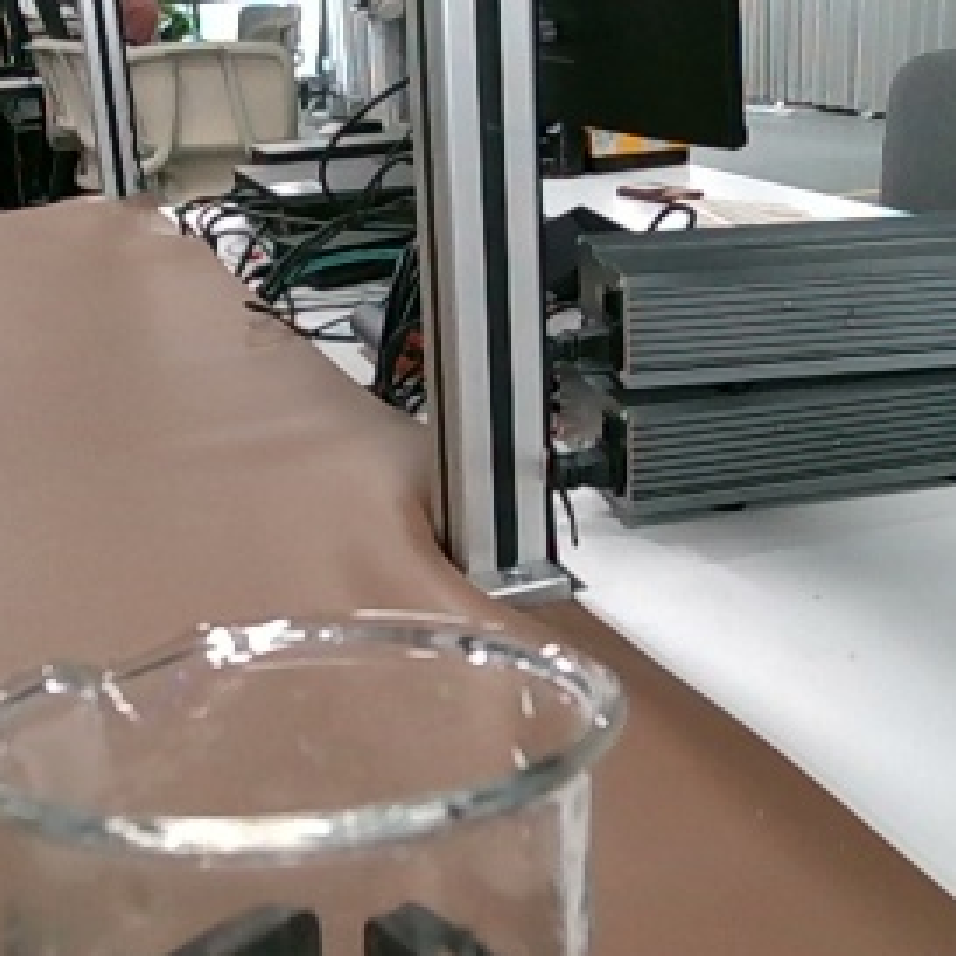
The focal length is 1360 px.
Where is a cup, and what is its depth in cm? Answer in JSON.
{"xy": [288, 849], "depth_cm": 9.3}
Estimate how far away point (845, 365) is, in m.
0.661
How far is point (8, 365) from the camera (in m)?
0.959
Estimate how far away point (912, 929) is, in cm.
36.7
